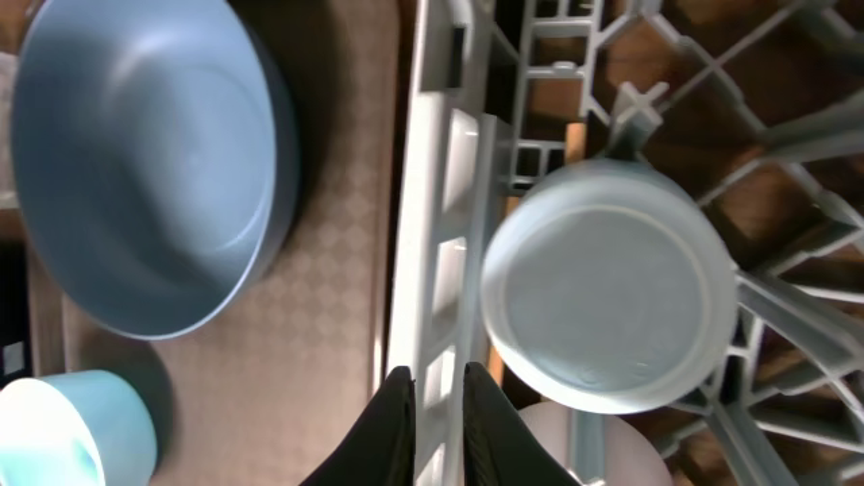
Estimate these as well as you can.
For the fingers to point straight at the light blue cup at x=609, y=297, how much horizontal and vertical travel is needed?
41mm right and 19mm up

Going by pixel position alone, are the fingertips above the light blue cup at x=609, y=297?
no

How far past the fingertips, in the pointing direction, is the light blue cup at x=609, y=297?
13mm

